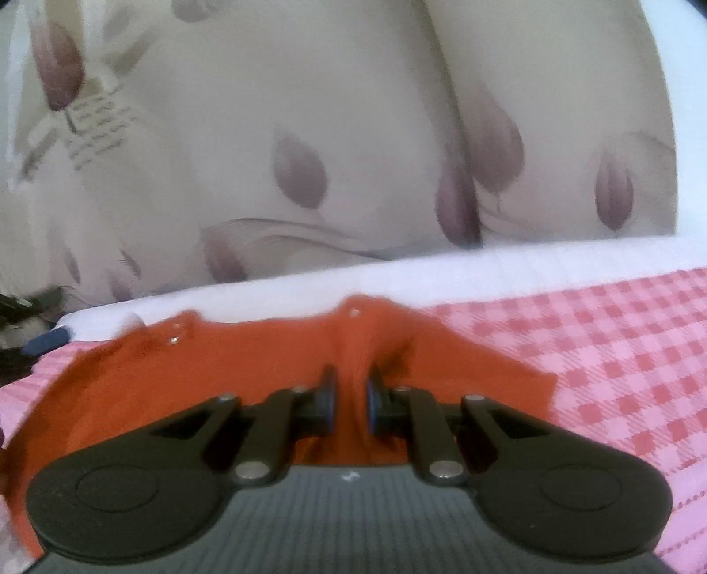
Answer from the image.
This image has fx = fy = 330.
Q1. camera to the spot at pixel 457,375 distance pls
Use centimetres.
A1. approx. 15.6 cm

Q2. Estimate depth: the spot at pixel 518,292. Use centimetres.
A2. approx. 22.4 cm

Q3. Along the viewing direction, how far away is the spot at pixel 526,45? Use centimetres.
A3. approx. 16.5 cm

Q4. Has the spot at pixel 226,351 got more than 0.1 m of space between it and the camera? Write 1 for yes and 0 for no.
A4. 1

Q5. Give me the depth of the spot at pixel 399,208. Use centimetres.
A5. approx. 30.1 cm

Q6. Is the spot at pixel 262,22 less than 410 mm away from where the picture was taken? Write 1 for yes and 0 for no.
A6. 1

